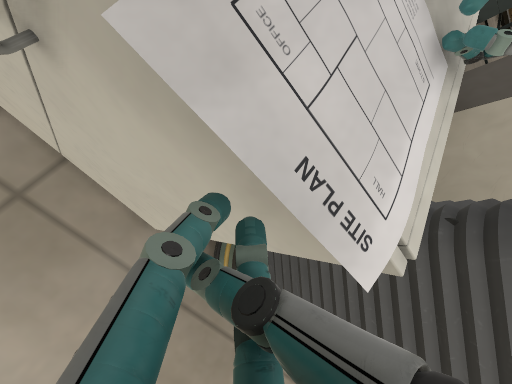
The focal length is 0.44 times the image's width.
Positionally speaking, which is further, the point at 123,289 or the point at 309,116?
the point at 309,116

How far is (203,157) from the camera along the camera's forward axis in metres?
0.219

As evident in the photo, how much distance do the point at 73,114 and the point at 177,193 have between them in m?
0.182

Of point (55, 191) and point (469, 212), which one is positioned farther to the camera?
point (55, 191)

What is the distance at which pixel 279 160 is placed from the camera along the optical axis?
0.125 meters

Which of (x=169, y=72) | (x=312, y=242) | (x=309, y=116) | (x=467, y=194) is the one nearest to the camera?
(x=169, y=72)

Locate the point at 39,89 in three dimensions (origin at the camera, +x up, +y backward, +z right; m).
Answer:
(0.145, -0.335, -0.305)

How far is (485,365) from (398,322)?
13.2 cm

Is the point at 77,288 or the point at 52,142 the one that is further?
the point at 77,288

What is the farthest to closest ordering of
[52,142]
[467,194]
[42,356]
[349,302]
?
[467,194] → [42,356] → [52,142] → [349,302]

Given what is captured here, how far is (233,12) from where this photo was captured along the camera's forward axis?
0.107 metres

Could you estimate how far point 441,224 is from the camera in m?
0.441

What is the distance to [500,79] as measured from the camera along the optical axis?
2.300 m

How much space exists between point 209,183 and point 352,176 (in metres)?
0.155

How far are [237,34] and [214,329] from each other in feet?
3.618

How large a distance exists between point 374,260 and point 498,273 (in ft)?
1.203

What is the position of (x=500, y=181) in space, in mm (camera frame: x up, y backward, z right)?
(72, -1625, 1673)

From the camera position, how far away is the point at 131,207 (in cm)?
74.8

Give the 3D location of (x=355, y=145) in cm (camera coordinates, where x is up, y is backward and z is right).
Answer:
(3.0, -15.2, 6.4)

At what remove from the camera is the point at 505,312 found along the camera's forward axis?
0.364 metres

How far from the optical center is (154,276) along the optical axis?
0.224 ft

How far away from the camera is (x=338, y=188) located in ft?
0.477

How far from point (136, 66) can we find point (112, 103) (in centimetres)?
9.1
